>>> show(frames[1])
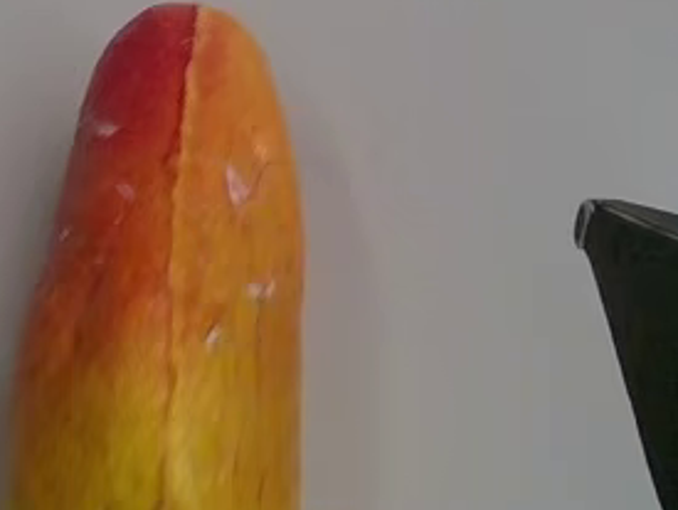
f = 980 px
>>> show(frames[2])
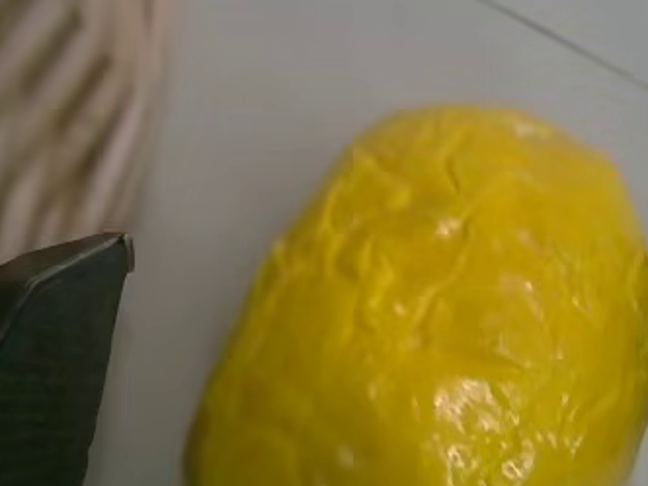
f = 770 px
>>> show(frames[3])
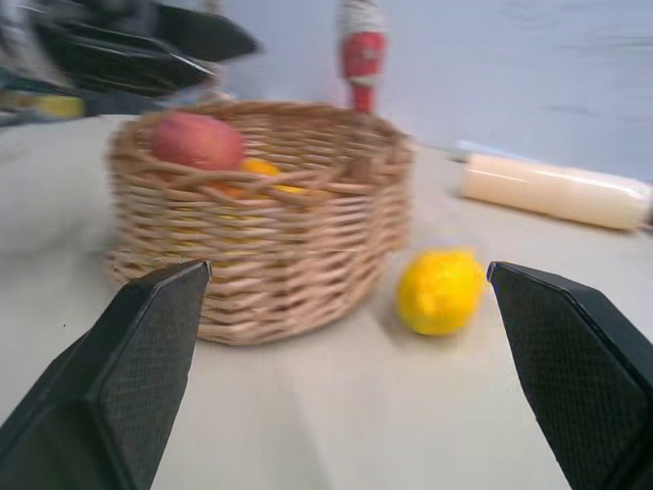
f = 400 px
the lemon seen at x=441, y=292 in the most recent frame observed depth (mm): 237
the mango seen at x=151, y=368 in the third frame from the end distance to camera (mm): 132
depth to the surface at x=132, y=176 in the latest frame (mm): 206
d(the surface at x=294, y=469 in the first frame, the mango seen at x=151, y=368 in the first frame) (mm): 30
